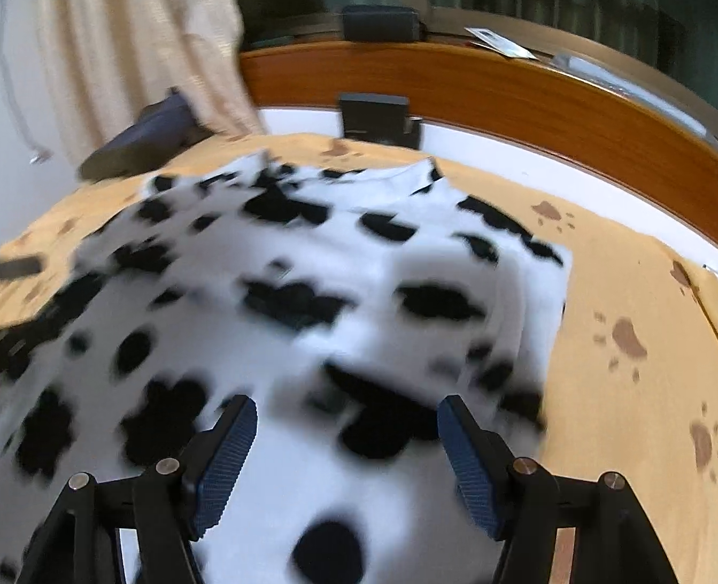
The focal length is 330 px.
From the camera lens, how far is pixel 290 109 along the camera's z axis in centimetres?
50.4

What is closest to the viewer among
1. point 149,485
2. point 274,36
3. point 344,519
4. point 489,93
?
point 149,485

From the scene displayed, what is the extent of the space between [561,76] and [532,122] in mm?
77

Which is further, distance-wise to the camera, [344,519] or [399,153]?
[399,153]

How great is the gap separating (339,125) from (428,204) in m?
0.26

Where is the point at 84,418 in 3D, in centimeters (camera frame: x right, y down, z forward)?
(-18.8, 8.6, 15.5)

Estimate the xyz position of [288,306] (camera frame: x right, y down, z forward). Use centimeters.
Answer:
(-4.4, 0.9, 20.2)

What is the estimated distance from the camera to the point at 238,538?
4.68 inches

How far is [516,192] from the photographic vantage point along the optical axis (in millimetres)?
373

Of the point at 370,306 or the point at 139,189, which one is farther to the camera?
the point at 139,189

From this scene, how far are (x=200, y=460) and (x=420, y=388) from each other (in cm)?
12.5

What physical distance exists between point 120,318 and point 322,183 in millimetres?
233

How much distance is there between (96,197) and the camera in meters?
0.43

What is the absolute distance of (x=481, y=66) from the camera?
313 millimetres

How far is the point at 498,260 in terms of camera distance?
0.23 metres

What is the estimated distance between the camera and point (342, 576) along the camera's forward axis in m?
0.11

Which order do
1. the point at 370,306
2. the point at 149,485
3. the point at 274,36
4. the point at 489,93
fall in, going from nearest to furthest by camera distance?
the point at 149,485 < the point at 370,306 < the point at 489,93 < the point at 274,36

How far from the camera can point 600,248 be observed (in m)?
0.29

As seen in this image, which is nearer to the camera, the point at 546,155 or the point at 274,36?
the point at 546,155

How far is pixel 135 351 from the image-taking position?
196mm

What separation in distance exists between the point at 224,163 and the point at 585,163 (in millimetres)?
518

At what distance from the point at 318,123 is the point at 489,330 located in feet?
1.50

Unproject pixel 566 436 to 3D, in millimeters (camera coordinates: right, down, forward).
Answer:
(130, 88, 161)
